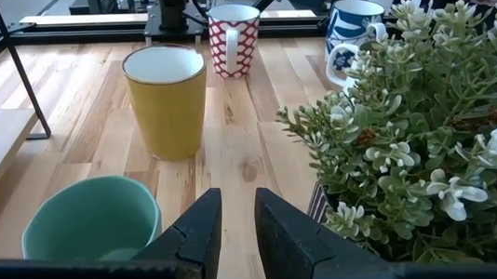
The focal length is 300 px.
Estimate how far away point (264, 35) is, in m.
0.683
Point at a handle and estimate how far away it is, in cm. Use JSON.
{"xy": [232, 33], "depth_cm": 45.5}
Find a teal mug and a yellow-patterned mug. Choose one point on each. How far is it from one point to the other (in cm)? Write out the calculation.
Teal mug: at (95, 224), depth ≈ 24.3 cm
Yellow-patterned mug: at (163, 67), depth ≈ 34.8 cm
Difference in the image plane ≈ 16.0 cm
Depth difference = 34.8 − 24.3 = 10.5 cm
Total distance = √(difference in the image plane² + depth difference²) = √(16.0² + 10.5²) = 19.1 cm
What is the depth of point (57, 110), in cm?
47.1
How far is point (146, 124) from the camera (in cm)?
34.7
